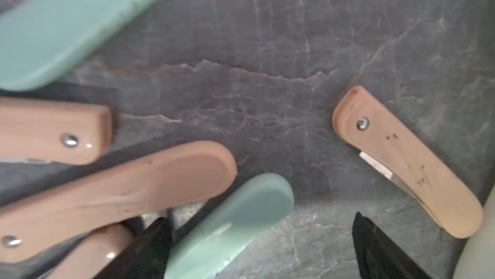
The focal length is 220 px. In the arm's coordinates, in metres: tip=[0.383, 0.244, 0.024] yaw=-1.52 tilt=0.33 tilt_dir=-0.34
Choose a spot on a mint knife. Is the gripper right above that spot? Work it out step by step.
Mint knife: pixel (227, 221)
Where the gripper would land: (260, 230)
Offset right in the image ~ -0.015 m
Offset up in the image ~ 0.007 m
Image right, in the arm's axes = (cos(yaw), sin(yaw)) = (cos(-1.52), sin(-1.52)) = (0.051, -0.999)
Image up, in the arm's axes = (-sin(yaw), cos(yaw)) = (0.999, 0.051)
Move = offset right * image right + offset up * image up = -0.015 * (0.051, -0.999) + 0.007 * (0.999, 0.051) = (0.006, 0.015) m
Target = tip + move = (0.383, 0.244) + (0.006, 0.015) = (0.389, 0.259) m
Length of the move = sqrt(0.006**2 + 0.015**2) = 0.016 m
Lined up (within 0.02 m)? 0.016 < 0.02, so yes
